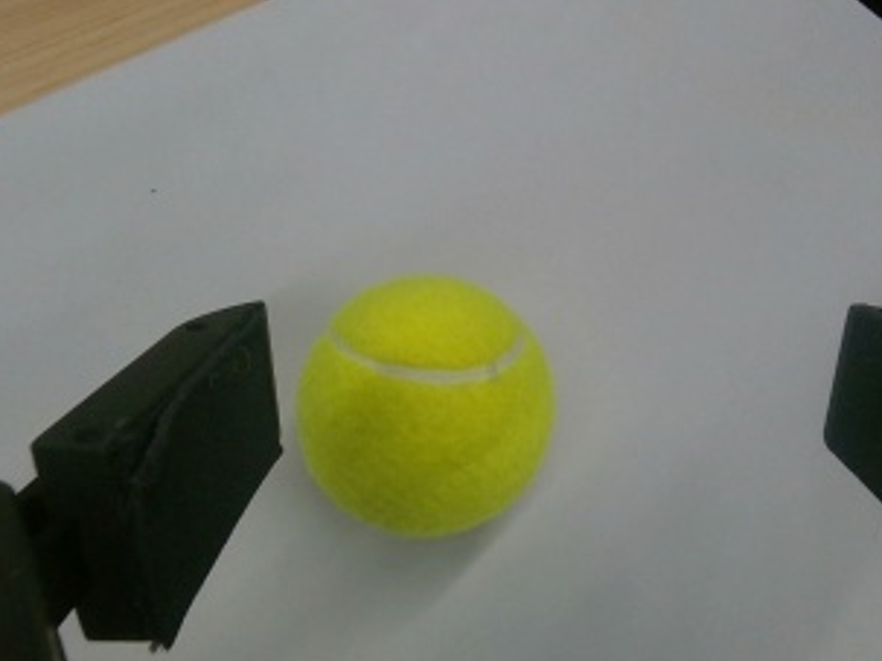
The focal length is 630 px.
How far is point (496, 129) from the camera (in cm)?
25.5
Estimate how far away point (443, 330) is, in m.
0.142
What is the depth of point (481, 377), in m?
0.140
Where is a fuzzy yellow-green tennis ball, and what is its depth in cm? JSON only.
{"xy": [423, 388], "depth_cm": 13.6}
